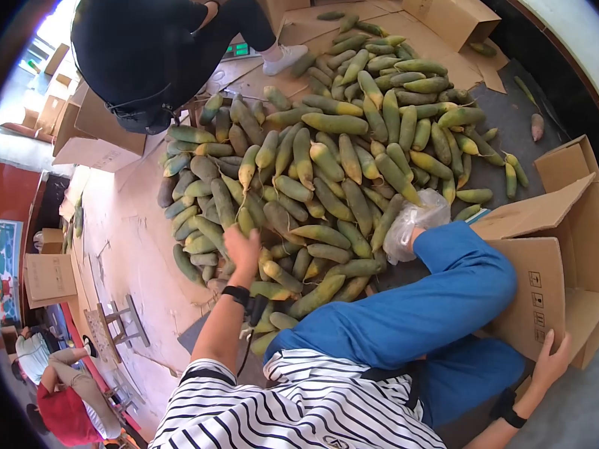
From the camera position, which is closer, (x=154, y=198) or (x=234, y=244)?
(x=234, y=244)

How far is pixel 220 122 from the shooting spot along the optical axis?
82.8 cm

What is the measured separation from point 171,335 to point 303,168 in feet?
3.112

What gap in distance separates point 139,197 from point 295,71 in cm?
93.3

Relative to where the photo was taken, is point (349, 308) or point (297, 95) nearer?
point (349, 308)

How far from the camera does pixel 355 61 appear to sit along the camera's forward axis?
28.17 inches

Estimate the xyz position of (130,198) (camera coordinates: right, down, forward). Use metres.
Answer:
(-0.896, -0.141, 0.966)

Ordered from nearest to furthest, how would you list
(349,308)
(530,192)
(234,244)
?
(349,308)
(234,244)
(530,192)

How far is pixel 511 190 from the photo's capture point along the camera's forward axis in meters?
0.629

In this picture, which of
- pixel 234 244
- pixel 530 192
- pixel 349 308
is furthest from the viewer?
pixel 530 192

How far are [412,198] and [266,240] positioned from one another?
0.497 meters

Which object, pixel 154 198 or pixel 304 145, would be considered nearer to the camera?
pixel 304 145

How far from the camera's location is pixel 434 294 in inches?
12.04

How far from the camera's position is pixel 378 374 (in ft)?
0.981

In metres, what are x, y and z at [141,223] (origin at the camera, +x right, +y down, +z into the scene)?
(-0.772, -0.012, 0.925)

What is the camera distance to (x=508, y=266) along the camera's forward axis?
0.258 m

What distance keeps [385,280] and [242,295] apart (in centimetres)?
51.9

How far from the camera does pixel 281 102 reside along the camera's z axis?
31.88 inches

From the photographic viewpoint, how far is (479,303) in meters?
0.256

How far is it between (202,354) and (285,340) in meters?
0.156

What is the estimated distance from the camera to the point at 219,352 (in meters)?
0.308

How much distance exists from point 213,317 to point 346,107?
735 mm

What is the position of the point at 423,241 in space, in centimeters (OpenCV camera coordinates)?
(29.2, 3.8, 48.6)
